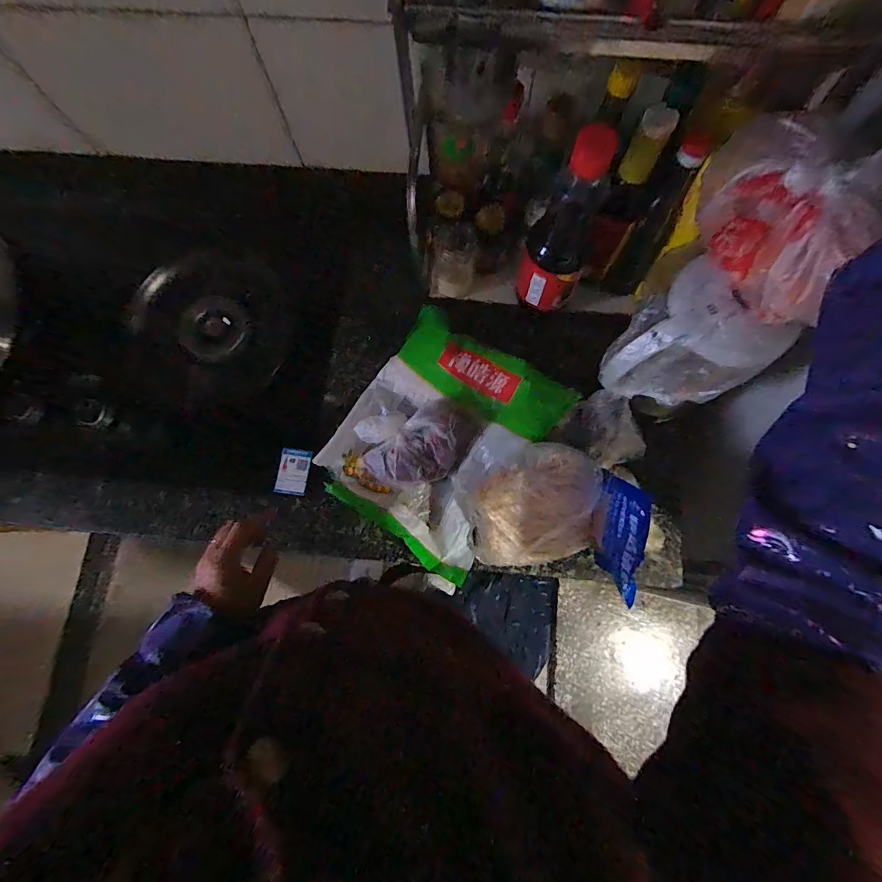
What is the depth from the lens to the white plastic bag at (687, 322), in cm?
47.3
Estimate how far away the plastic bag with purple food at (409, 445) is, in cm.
58.2
